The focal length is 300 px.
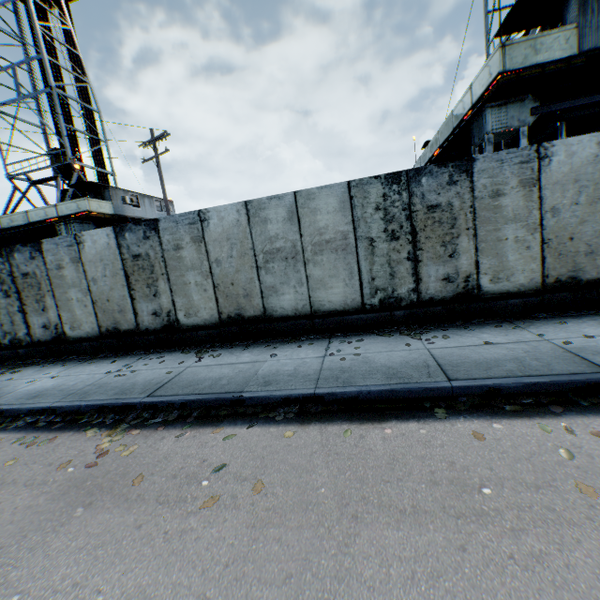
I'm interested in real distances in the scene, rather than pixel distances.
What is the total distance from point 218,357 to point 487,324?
19.1ft

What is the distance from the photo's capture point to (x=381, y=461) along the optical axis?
121 inches

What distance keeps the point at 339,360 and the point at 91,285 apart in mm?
7231

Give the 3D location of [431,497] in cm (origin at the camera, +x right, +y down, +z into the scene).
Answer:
(113, 169, 256)

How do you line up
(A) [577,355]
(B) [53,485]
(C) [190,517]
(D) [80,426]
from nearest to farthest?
1. (C) [190,517]
2. (B) [53,485]
3. (A) [577,355]
4. (D) [80,426]

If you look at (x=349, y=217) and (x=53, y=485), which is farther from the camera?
(x=349, y=217)

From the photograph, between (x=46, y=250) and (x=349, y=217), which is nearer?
(x=349, y=217)

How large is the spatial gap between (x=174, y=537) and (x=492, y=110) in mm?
13491

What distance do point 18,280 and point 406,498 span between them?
11.2 metres

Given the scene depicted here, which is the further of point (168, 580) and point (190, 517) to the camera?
point (190, 517)

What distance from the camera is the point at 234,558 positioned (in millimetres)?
2285

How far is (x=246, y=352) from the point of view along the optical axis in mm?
6785

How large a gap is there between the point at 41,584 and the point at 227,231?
20.8 feet

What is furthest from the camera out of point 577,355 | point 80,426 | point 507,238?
point 507,238

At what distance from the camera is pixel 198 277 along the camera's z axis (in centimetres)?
766

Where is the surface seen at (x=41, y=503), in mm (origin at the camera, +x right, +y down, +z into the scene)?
(-2743, 2165, 3186)

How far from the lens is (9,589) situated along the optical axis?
230 cm

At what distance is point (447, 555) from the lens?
82.0 inches

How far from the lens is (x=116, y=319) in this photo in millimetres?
8328

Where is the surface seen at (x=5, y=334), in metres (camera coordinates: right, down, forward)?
(-9.01, 1.05, 9.16)

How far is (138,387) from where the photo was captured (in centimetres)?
561

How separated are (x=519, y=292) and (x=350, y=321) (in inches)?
142

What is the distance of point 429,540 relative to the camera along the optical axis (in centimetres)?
220
